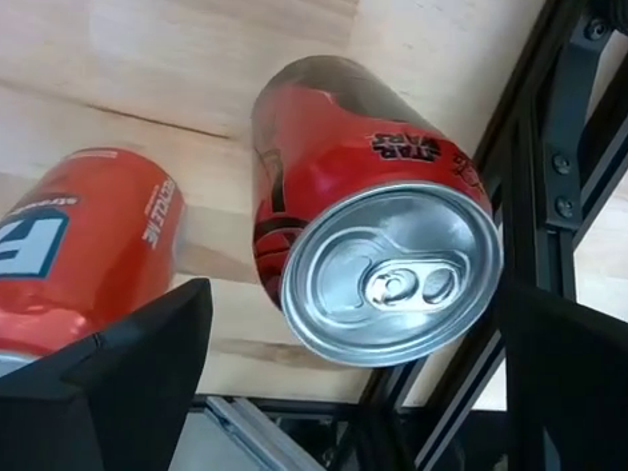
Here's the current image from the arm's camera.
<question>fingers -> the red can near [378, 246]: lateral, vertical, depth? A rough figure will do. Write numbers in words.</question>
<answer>Right: zero centimetres, up: two centimetres and back: one centimetre.</answer>
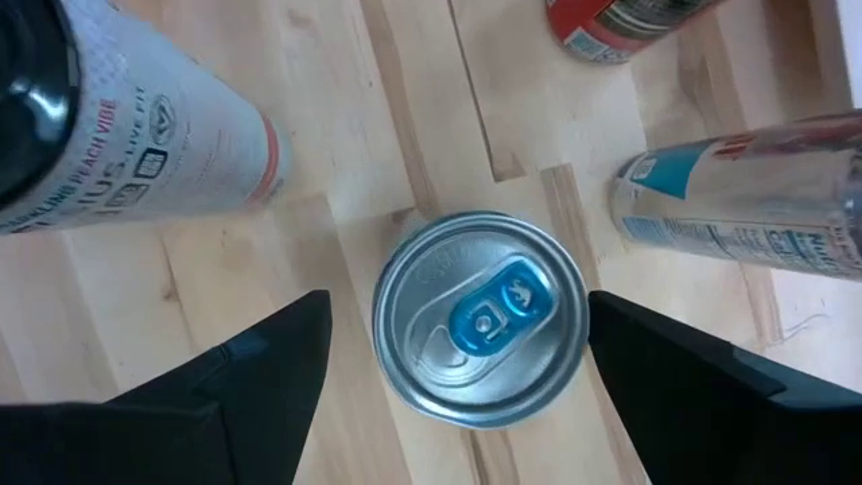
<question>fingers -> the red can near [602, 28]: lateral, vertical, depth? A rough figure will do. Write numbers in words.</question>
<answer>Right: seven centimetres, up: eight centimetres and forward: twelve centimetres.</answer>
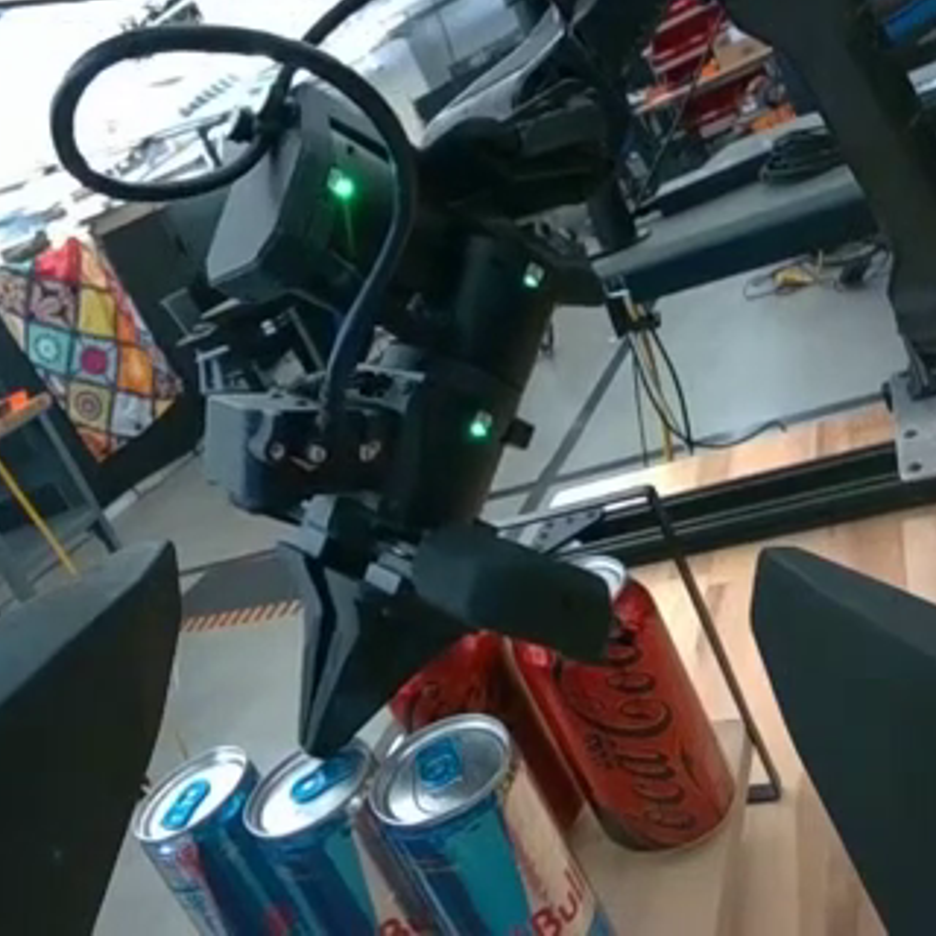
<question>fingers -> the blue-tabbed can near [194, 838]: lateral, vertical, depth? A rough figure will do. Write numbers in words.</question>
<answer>Left: eight centimetres, down: twenty-two centimetres and forward: nineteen centimetres.</answer>
